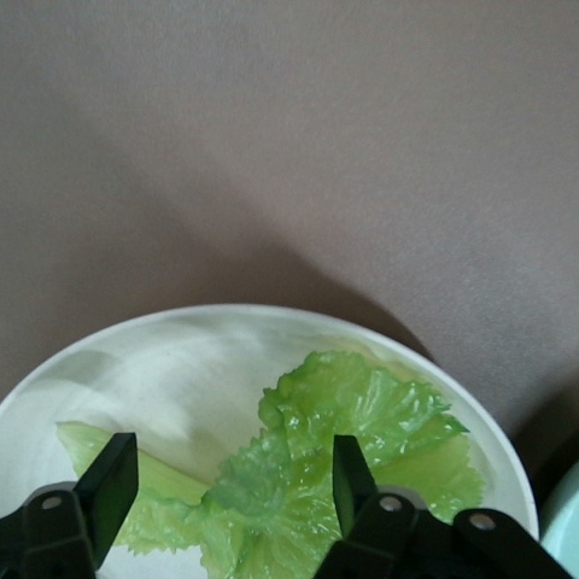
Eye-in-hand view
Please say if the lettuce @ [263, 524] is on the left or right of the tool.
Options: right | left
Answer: right
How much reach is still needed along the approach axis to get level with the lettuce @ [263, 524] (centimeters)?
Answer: 1.2 centimeters.
